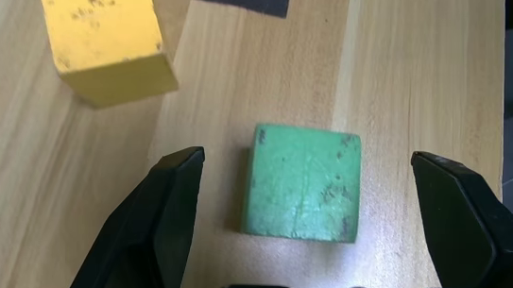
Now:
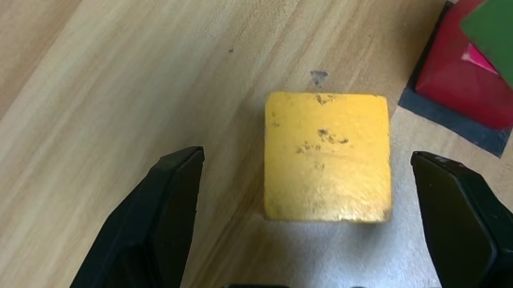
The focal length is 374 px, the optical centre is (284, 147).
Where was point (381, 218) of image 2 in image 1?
[155, 49]
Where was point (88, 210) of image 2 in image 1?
out of view
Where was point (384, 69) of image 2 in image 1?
out of view
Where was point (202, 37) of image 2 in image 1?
out of view
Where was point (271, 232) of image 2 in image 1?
[101, 120]
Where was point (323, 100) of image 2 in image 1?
out of view
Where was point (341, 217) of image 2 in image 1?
[122, 56]
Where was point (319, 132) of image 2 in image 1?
out of view
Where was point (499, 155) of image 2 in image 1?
[280, 17]
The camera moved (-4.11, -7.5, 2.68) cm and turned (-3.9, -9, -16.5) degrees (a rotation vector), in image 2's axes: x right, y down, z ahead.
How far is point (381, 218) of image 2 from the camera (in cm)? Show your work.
Match in image 1: (155, 49)
Lens distortion: small
Without the rotation = (155, 49) rotated by (3.9, 9, 16.5) degrees = (251, 1)
Disparity in y = 1 − 218 = -217 px
Pixels from centre = 1 − 147 = -146 px
Depth = (focal length × move down − pixels from centre × move ahead) ÷ disparity = (374 × (-7.5) − (-146) × 2.68) ÷ (-217) = (-2805 − (-391.28)) ÷ (-217) = -2413.72 ÷ (-217) = 11.1 cm
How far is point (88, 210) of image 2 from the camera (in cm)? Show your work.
Match in image 1: out of view, so can't triangulate
Depth ≈ 14.3 cm
